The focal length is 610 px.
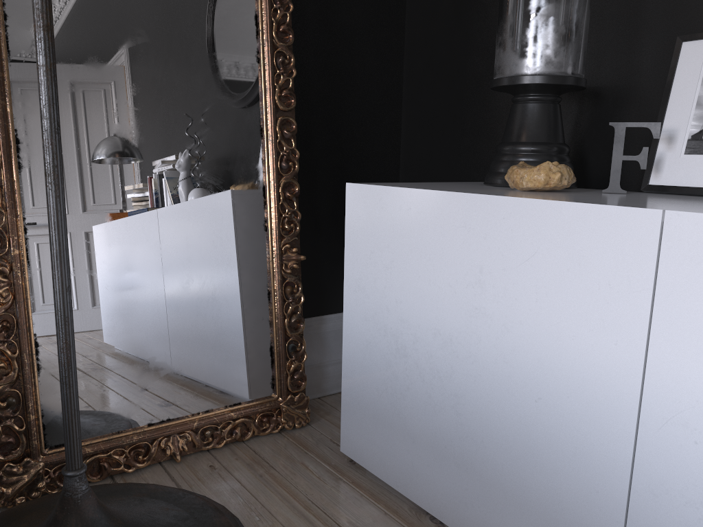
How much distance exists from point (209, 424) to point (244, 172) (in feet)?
2.71

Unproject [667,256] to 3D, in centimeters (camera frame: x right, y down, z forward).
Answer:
(53, -3, 103)

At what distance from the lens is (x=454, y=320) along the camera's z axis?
145cm

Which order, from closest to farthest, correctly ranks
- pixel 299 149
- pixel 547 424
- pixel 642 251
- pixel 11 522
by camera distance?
1. pixel 642 251
2. pixel 547 424
3. pixel 11 522
4. pixel 299 149

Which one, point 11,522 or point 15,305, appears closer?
point 11,522

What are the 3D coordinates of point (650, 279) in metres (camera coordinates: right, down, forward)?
(0.52, 0.01, 1.05)

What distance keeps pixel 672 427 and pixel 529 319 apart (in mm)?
334

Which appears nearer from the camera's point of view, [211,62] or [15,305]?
[15,305]

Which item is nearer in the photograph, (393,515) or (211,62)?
(393,515)

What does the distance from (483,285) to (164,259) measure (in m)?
1.00

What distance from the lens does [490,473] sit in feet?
4.61

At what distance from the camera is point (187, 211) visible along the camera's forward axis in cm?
189

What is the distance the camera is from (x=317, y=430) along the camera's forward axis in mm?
2173

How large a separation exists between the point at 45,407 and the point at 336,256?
117 cm

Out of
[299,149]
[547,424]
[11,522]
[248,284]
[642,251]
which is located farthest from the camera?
[299,149]

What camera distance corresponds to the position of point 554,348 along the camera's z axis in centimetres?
123

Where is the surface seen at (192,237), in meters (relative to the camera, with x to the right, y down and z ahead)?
(-0.50, -0.12, 1.91)

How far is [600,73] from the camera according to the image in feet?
5.87

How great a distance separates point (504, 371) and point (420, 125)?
1.36m

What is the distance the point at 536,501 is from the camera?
1.30 metres

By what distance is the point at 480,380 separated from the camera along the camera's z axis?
1.40 meters

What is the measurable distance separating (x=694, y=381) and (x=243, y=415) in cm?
142

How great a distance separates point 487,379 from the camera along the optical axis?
1384 millimetres
